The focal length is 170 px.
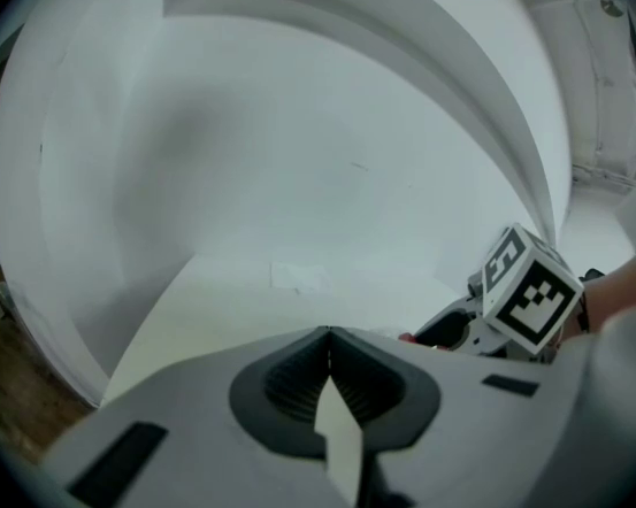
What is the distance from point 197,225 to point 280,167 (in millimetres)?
223

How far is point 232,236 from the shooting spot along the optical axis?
14.71 inches

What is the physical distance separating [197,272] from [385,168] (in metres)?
0.497

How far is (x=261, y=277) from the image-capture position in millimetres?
364

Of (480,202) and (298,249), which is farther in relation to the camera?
(480,202)

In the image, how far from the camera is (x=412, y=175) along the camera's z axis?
0.419 meters

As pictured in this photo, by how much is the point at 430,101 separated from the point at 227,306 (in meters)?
0.711

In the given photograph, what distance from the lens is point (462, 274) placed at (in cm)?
70.4

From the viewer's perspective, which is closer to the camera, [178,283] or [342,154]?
[178,283]

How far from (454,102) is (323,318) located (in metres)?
0.752

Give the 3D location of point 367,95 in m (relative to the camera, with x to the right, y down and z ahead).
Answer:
(0.111, -0.374, 0.306)

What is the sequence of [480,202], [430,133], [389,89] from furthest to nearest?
[480,202], [430,133], [389,89]

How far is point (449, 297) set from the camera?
477 millimetres

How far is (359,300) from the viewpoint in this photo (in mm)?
367

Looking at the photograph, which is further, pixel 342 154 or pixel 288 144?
pixel 342 154

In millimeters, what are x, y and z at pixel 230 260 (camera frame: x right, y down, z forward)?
(-208, 17, 395)

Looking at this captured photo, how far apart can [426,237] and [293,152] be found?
1.614ft

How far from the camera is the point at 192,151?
0.279m

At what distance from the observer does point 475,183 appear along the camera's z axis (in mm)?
498

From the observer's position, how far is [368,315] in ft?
1.067

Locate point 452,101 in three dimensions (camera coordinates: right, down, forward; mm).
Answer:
(431, -495, 345)

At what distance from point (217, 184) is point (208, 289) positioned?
0.687ft

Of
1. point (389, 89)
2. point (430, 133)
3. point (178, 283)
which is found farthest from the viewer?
point (430, 133)
